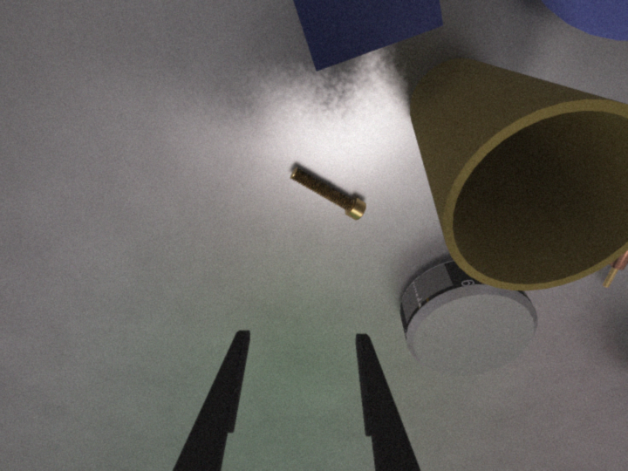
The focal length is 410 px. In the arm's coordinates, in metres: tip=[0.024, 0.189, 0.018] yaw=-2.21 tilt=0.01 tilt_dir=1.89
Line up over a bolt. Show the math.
Bolt: at (330, 193)
Spot straight below the gripper: (310, 181)
Gap right in the picture ≈ 0.013 m
Gap up in the picture ≈ -0.007 m
Picture right, in the arm's axes = (cos(yaw), sin(yaw)) = (cos(-2.21), sin(-2.21)) = (-0.597, -0.803)
Picture up, in the arm's axes = (-sin(yaw), cos(yaw)) = (0.803, -0.597)
Move = gap right × picture right + gap up × picture up = 0.013 × (-0.597, -0.803) + (-0.007) × (0.803, -0.597) = (-0.013, -0.006) m
Goal = tip + move = (0.024, 0.189) + (-0.013, -0.006) = (0.011, 0.183) m
Distance to move = √((-0.013)² + (-0.006)²) = 0.014 m
Lined up before moving (within 0.02 m)? 0.014 < 0.02, so yes
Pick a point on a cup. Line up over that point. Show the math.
Cup: at (529, 180)
Spot straight below the gripper: (310, 181)
Gap right in the picture ≈ 0.097 m
Gap up in the picture ≈ 0.029 m
Picture right, in the arm's axes = (cos(yaw), sin(yaw)) = (cos(-2.21), sin(-2.21)) = (-0.597, -0.803)
Picture up, in the arm's axes = (-sin(yaw), cos(yaw)) = (0.803, -0.597)
Move = gap right × picture right + gap up × picture up = 0.097 × (-0.597, -0.803) + 0.029 × (0.803, -0.597) = (-0.035, -0.095) m
Goal = tip + move = (0.024, 0.189) + (-0.035, -0.095) = (-0.011, 0.094) m
Distance to move = √((-0.035)² + (-0.095)²) = 0.101 m
Lined up before moving (within 0.02 m)? 0.101 ≥ 0.02, so no
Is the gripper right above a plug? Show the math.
Plug: at (615, 269)
Spot straight below the gripper: (310, 181)
Gap right in the picture ≈ 0.205 m
Gap up in the picture ≈ -0.057 m
Picture right, in the arm's axes = (cos(yaw), sin(yaw)) = (cos(-2.21), sin(-2.21)) = (-0.597, -0.803)
Picture up, in the arm's axes = (-sin(yaw), cos(yaw)) = (0.803, -0.597)
Move = gap right × picture right + gap up × picture up = 0.205 × (-0.597, -0.803) + (-0.057) × (0.803, -0.597) = (-0.168, -0.131) m
Goal = tip + move = (0.024, 0.189) + (-0.168, -0.131) = (-0.144, 0.058) m
Distance to move = √((-0.168)² + (-0.131)²) = 0.213 m
Lined up (within 0.02 m)? 0.213 ≥ 0.02, so no
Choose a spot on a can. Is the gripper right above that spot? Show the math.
Can: at (464, 322)
Spot straight below the gripper: (310, 181)
Gap right in the picture ≈ 0.102 m
Gap up in the picture ≈ -0.082 m
Picture right, in the arm's axes = (cos(yaw), sin(yaw)) = (cos(-2.21), sin(-2.21)) = (-0.597, -0.803)
Picture up, in the arm's axes = (-sin(yaw), cos(yaw)) = (0.803, -0.597)
Move = gap right × picture right + gap up × picture up = 0.102 × (-0.597, -0.803) + (-0.082) × (0.803, -0.597) = (-0.127, -0.033) m
Goal = tip + move = (0.024, 0.189) + (-0.127, -0.033) = (-0.103, 0.156) m
Distance to move = √((-0.127)² + (-0.033)²) = 0.131 m
Lined up (within 0.02 m)? 0.131 ≥ 0.02, so no
